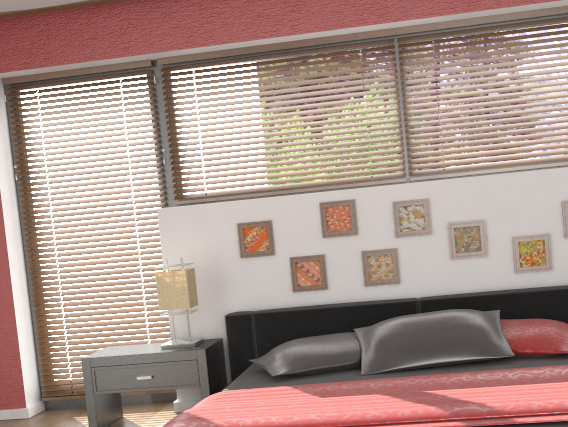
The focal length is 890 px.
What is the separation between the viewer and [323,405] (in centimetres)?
330

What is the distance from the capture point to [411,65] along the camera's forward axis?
17.2 feet

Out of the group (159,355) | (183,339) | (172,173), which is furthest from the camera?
(172,173)

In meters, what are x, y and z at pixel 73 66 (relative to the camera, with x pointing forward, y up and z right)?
(5.43, 0.88, -1.27)

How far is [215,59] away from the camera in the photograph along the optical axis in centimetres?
542

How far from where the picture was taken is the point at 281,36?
5137 mm

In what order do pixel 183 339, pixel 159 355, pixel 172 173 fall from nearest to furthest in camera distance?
pixel 159 355 < pixel 183 339 < pixel 172 173

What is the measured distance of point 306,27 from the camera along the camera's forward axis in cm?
511

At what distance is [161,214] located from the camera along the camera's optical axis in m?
5.17

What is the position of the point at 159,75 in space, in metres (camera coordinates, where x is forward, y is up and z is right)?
(5.48, 0.83, -0.76)

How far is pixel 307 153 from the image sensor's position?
531 cm

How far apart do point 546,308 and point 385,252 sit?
92 centimetres

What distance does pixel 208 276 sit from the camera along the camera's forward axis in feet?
16.8

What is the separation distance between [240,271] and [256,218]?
1.05 feet

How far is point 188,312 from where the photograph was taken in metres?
4.92

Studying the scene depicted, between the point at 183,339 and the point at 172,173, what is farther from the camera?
the point at 172,173

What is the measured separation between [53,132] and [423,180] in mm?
2324

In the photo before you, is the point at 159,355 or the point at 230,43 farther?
the point at 230,43

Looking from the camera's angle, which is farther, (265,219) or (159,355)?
(265,219)

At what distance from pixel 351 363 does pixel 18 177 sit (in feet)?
8.59

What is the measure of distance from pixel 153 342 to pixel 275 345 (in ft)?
3.20

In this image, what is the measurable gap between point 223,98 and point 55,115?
1.09 m

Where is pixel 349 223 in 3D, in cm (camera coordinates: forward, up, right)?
(498, -6, 37)
